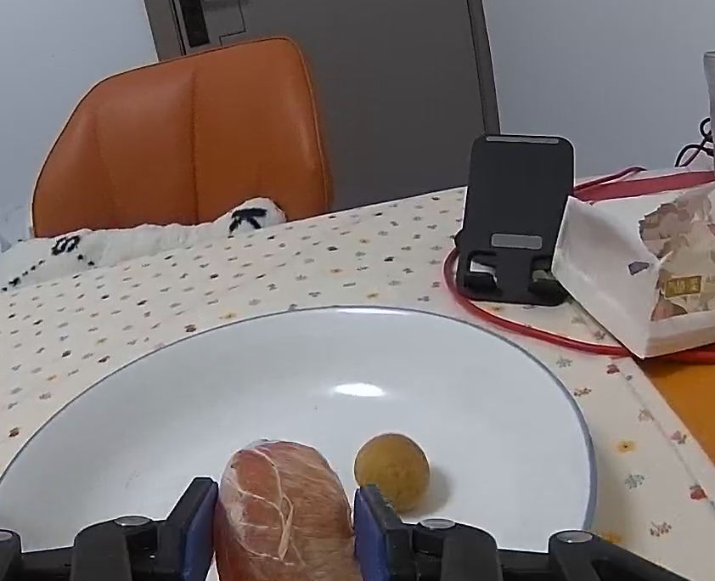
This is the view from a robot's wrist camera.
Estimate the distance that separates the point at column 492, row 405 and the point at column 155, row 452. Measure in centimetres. The distance is about 13.8 cm.
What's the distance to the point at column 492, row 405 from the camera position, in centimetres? It's roughly 22.5 cm from the lens.
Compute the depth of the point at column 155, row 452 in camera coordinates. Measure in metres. Around 0.248 m.
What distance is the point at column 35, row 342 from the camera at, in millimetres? The point at column 35, row 342 sits about 402 mm away.
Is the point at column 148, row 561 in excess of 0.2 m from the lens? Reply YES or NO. NO.
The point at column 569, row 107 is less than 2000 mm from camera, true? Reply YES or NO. YES.
